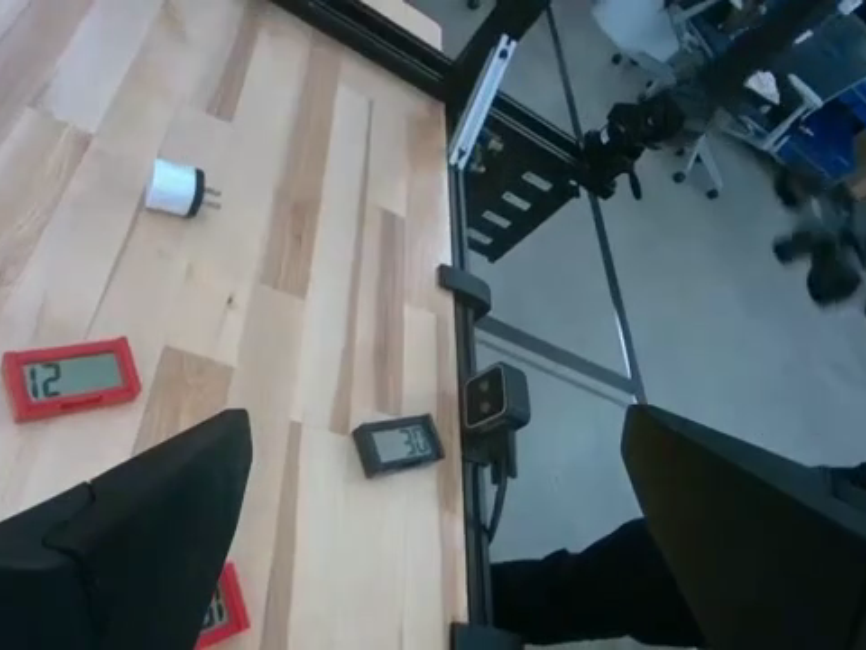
1. In this image, how far are the gripper's fingertips from the red clock located at (65,380)?
0.279 m
